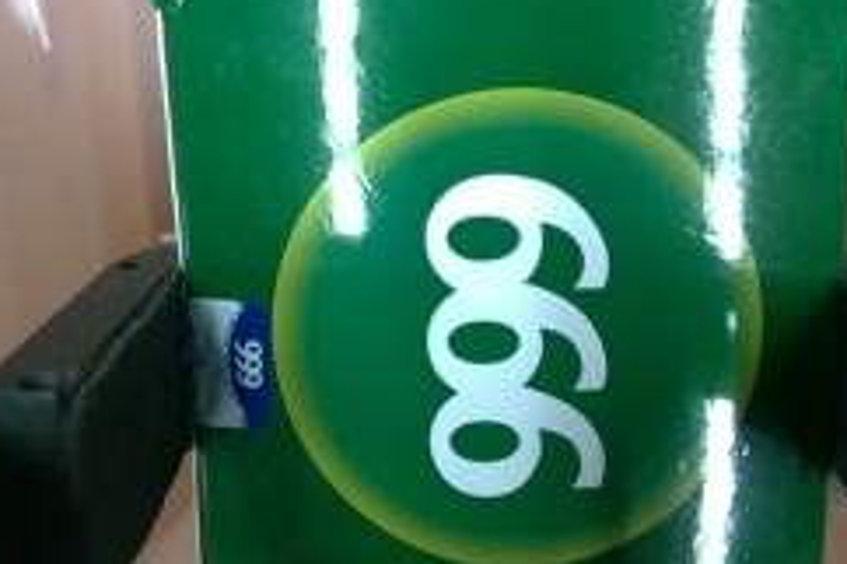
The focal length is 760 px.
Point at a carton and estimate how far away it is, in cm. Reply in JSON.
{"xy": [512, 509], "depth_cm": 8.1}
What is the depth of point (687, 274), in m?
0.076
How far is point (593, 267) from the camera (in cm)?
7.6
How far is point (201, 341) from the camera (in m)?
0.080
